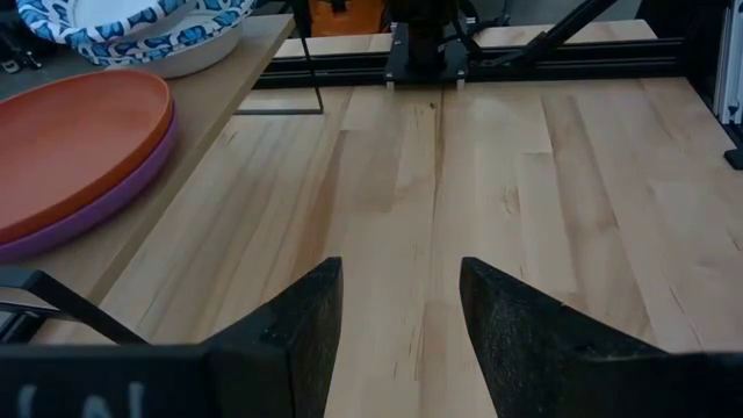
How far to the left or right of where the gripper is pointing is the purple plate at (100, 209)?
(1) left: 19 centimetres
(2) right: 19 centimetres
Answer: 1
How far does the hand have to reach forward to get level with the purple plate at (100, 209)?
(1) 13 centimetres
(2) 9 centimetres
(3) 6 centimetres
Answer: 1
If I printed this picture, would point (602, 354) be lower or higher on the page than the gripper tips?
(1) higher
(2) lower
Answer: 2
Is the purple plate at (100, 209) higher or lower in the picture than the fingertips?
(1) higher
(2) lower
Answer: 1
